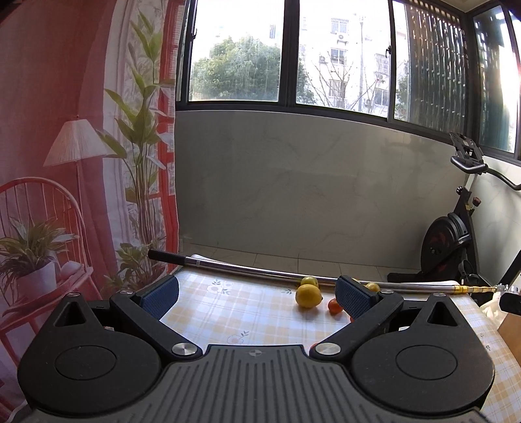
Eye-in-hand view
A gripper closing on the lemon needs an opening of about 0.06 m.
The lemon appears at a camera distance of 0.53 m.
The distance of the printed curtain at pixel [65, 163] from the lemon at pixel [308, 295] is about 0.73 m.
Relative to the camera, the printed curtain sits at a depth of 0.51 m.
